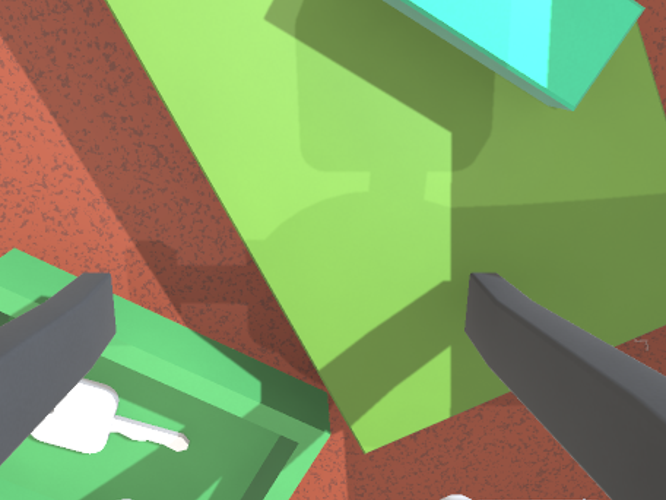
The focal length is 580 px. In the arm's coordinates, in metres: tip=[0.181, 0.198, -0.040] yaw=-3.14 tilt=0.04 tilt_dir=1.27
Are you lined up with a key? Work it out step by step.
Key: pixel (97, 421)
Spot straight below the gripper: (292, 293)
Offset right in the image ≈ -0.070 m
Offset up in the image ≈ -0.060 m
Image right, in the arm's axes = (cos(yaw), sin(yaw)) = (cos(-3.14), sin(-3.14)) = (-1.000, -0.002)
Image up, in the arm's axes = (-sin(yaw), cos(yaw)) = (0.002, -1.000)
Move = offset right × image right + offset up × image up = -0.070 × (-1.000, -0.002) + (-0.060) × (0.002, -1.000) = (0.070, 0.060) m
New position = tip + move = (0.181, 0.198) + (0.070, 0.060) = (0.251, 0.258) m
Distance to move = √(0.070² + 0.060²) = 0.092 m
Lined up (within 0.02 m)? 0.092 ≥ 0.02, so no
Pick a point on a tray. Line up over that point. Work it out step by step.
Tray: pixel (149, 467)
Spot straight below the gripper: (292, 293)
Offset right in the image ≈ -0.053 m
Offset up in the image ≈ -0.083 m
Image right, in the arm's axes = (cos(yaw), sin(yaw)) = (cos(-3.14), sin(-3.14)) = (-1.000, -0.002)
Image up, in the arm's axes = (-sin(yaw), cos(yaw)) = (0.002, -1.000)
Move = offset right × image right + offset up × image up = -0.053 × (-1.000, -0.002) + (-0.083) × (0.002, -1.000) = (0.053, 0.083) m
New position = tip + move = (0.181, 0.198) + (0.053, 0.083) = (0.234, 0.281) m
Distance to move = √(0.053² + 0.083²) = 0.098 m
Lined up before the move (within 0.02 m)? 0.098 ≥ 0.02, so no
